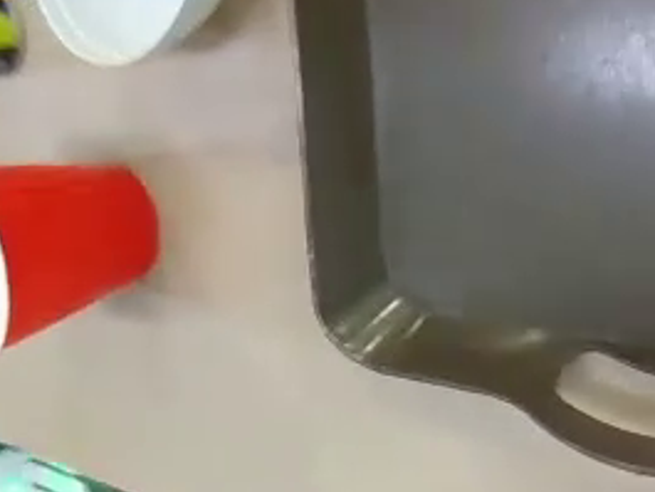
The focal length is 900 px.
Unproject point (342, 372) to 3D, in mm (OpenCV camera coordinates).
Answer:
(7, 56, 396)

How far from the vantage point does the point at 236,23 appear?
0.395 meters

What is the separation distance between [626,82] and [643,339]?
90 mm

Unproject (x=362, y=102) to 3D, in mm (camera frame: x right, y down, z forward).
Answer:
(14, -57, 353)

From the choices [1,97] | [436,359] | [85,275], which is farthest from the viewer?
[1,97]

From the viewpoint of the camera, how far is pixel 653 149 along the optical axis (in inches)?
11.36

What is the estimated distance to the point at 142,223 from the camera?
44.6cm

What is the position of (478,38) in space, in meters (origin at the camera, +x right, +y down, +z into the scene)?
(0.055, -0.076, 0.321)

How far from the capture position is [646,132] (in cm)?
28.9

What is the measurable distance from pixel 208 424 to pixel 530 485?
7.22 inches

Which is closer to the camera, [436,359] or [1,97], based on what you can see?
[436,359]

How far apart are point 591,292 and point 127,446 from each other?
30.8 cm

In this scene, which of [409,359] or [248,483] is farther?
[248,483]

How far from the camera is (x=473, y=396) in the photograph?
14.03 inches

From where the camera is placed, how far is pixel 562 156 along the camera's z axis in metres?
0.310

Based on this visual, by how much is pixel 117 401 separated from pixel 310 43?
0.867 feet

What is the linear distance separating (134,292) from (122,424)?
8.6 cm

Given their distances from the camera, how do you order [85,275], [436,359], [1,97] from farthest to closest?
[1,97]
[85,275]
[436,359]

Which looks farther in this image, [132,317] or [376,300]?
[132,317]

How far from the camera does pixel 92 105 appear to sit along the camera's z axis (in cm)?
46.9

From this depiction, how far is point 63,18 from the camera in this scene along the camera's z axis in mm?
402

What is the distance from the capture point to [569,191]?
31.1 cm

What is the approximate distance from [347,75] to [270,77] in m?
0.051
